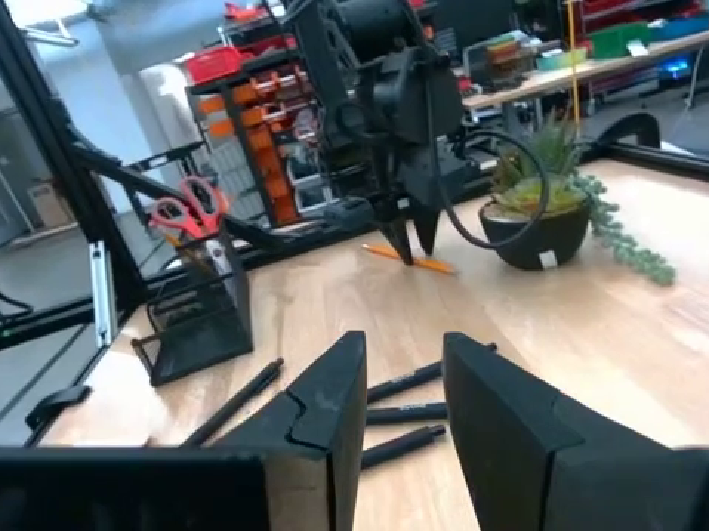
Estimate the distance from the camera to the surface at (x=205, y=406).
About 40.9 cm.

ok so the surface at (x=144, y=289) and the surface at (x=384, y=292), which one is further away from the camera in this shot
It's the surface at (x=144, y=289).

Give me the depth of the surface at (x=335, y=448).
Around 6.4 cm.

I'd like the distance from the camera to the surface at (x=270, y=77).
Its depth is about 231.5 cm.

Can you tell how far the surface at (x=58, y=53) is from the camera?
Maybe 458.8 cm.

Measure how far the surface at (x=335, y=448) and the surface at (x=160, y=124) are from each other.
Roughly 542.8 cm in a straight line.

